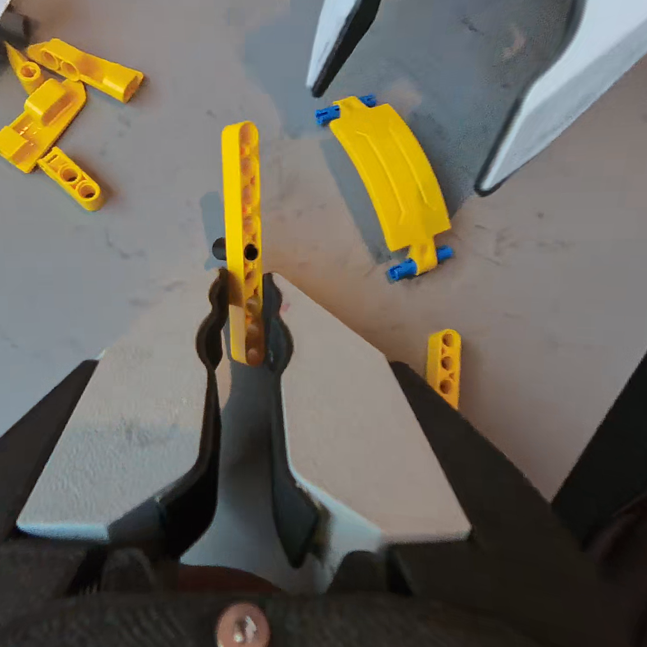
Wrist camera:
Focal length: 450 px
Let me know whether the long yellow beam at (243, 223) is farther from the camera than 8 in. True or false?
false
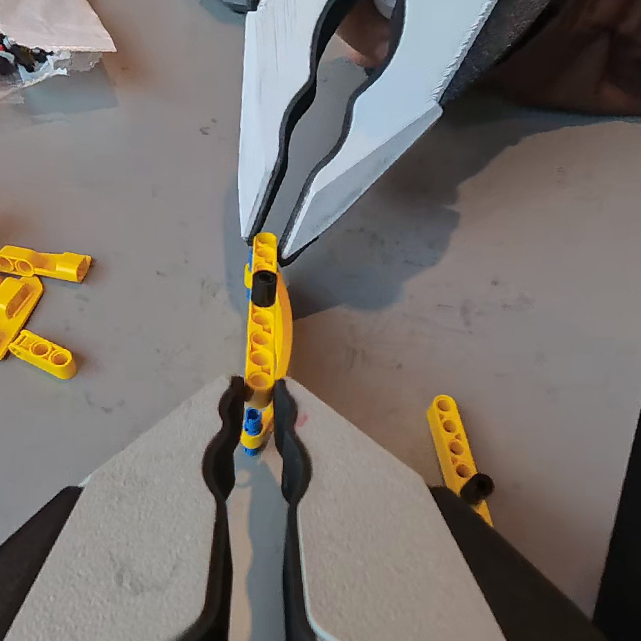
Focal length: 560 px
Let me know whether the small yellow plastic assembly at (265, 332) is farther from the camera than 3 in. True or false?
true
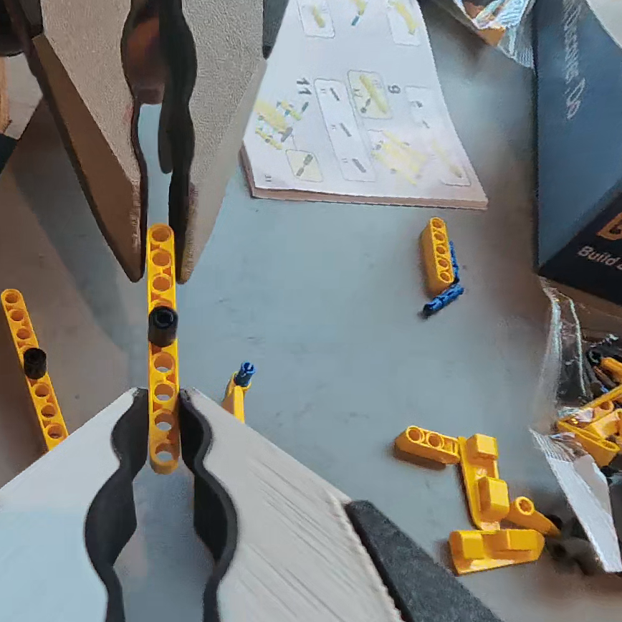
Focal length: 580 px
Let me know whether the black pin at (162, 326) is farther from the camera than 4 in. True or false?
true
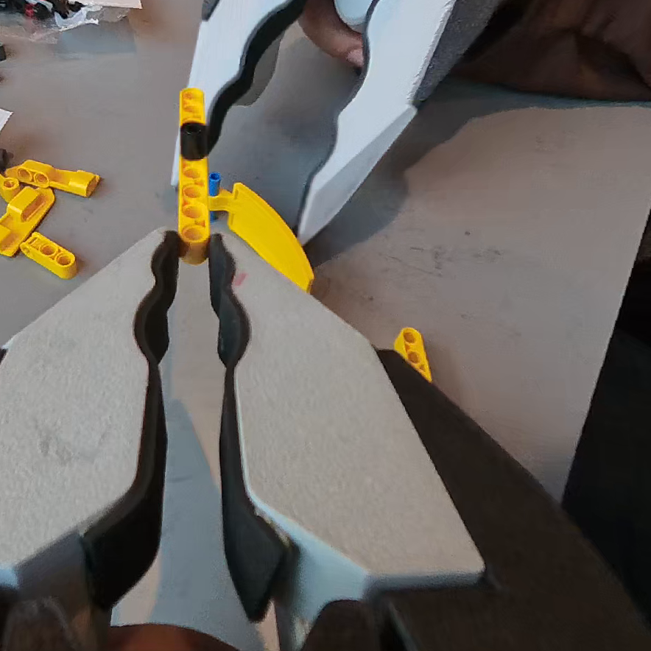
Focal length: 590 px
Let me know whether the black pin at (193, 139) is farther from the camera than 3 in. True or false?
true
